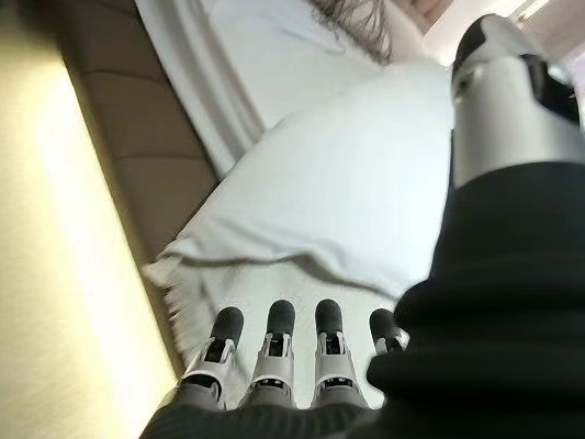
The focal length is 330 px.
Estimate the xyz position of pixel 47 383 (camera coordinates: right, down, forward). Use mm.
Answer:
(-373, 251, 514)

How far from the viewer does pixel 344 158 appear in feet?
1.941

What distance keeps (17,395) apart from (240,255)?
15.25 inches

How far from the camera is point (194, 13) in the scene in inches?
28.95

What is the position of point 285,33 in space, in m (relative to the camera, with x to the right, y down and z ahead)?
(-0.016, -0.481, 0.887)

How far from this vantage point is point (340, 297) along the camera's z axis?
48.4 centimetres

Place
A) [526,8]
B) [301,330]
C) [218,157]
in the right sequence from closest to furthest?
[301,330] < [218,157] < [526,8]

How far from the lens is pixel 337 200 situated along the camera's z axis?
0.529 m

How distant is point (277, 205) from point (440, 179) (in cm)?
46.0

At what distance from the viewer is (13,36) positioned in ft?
2.515

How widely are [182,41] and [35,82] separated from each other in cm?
33.0

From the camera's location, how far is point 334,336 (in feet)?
0.452

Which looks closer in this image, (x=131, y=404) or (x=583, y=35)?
(x=131, y=404)

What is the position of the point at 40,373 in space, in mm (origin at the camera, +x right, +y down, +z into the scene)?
(-384, 236, 514)

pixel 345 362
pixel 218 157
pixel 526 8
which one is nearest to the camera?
pixel 345 362

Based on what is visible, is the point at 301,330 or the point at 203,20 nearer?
the point at 301,330

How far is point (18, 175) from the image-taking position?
63.4cm

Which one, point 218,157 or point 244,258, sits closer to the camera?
point 244,258

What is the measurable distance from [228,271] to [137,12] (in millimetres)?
710

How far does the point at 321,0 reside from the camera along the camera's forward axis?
1203mm

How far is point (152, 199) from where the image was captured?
572 mm

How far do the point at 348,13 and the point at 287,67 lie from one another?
646 millimetres

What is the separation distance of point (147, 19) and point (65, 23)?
0.186m
